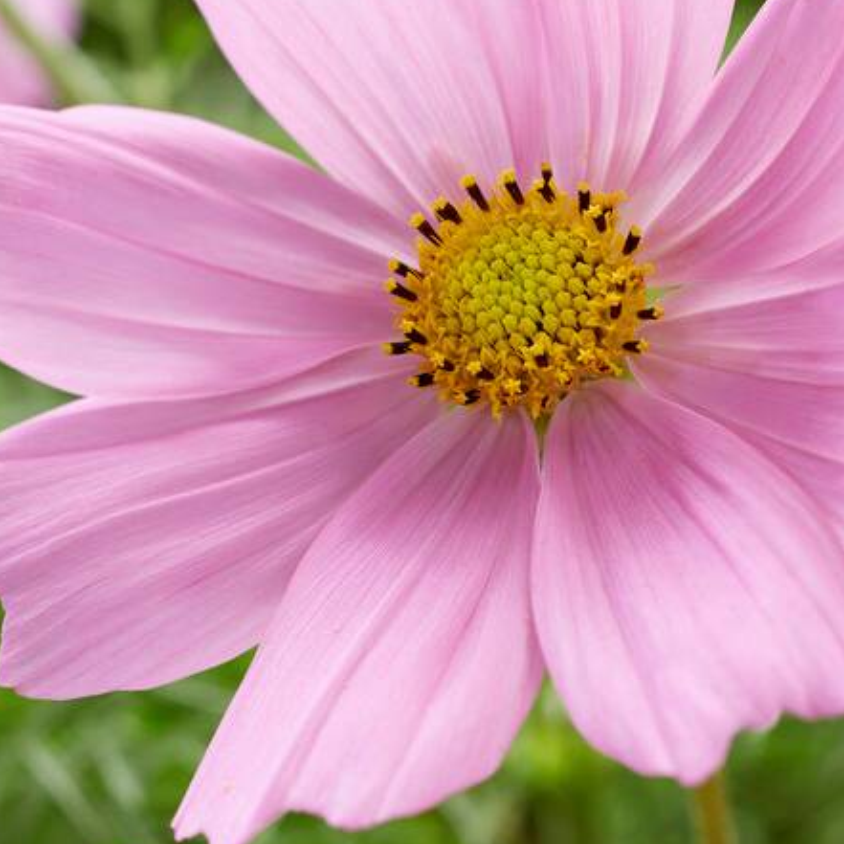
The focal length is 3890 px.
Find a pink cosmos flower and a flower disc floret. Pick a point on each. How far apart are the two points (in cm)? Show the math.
Pink cosmos flower: at (492, 301), depth ≈ 24.4 cm
Flower disc floret: at (521, 293), depth ≈ 24.4 cm
Difference in the image plane ≈ 0.2 cm
Depth difference = 24.4 - 24.4 = 0.0 cm
Total distance = √(difference in the image plane² + depth difference²) = √(0.2² + 0.0²) = 0.2 cm
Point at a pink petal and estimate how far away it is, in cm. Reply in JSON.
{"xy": [161, 523], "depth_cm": 22.7}
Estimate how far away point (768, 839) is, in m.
0.32
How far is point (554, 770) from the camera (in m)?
0.30
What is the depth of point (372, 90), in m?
0.23
